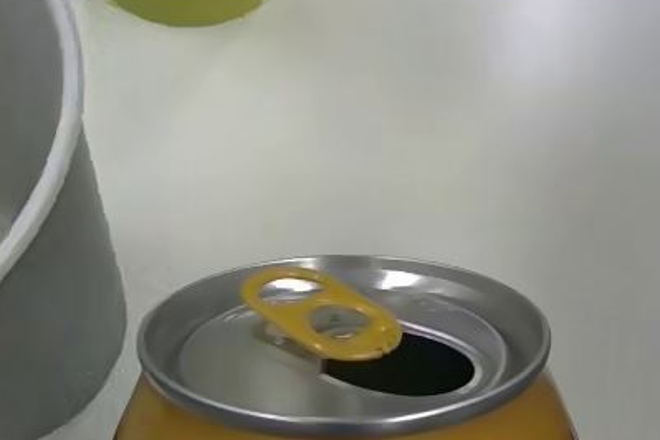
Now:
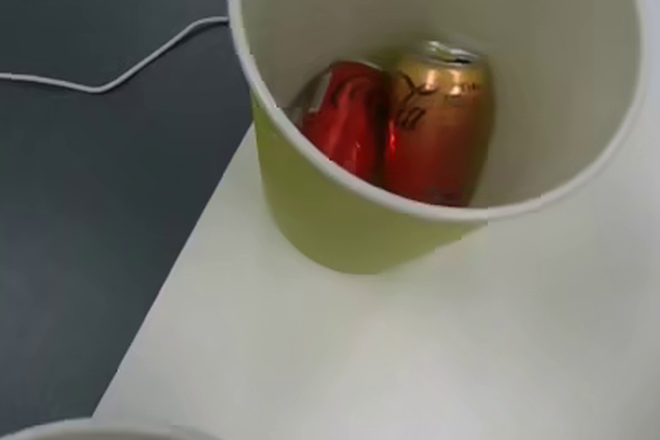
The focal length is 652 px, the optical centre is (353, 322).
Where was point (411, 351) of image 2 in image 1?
[259, 89]
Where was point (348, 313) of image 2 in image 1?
[186, 60]
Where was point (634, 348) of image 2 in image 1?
[505, 69]
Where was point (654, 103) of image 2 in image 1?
out of view
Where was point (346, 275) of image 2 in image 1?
[180, 26]
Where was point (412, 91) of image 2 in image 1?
out of view
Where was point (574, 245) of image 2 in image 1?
out of view
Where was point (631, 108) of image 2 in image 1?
out of view
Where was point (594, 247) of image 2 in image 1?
out of view
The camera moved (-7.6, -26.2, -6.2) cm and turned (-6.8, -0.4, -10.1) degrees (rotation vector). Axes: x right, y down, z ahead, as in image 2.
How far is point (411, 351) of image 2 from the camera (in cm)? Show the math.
Same point in image 1: (259, 89)
Lens distortion: small
Without the rotation = (259, 89) rotated by (6.8, 0.4, 10.1) degrees = (310, -15)
Parallax in y = -15 - 351 = -366 px
Pixels from centre = -15 - 322 = -337 px
Depth = (focal length · move down - pixels from centre · move ahead) / parallax = (652 · (-26.2) - (-337) · (-6.2)) / (-366) = (-17082.4 - 2089.4) / (-366) = -19171.8 / (-366) = 52.4 cm
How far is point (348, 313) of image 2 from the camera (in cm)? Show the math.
Same point in image 1: (186, 60)
Lens distortion: small
Without the rotation = (186, 60) rotated by (6.8, 0.4, 10.1) degrees = (239, -61)
Parallax in y = -61 - 313 = -374 px
Pixels from centre = -61 - 322 = -383 px
Depth = (focal length · move down - pixels from centre · move ahead) / parallax = (652 · (-26.2) - (-383) · (-6.2)) / (-374) = (-17082.4 - 2374.6) / (-374) = -19457 / (-374) = 52.0 cm
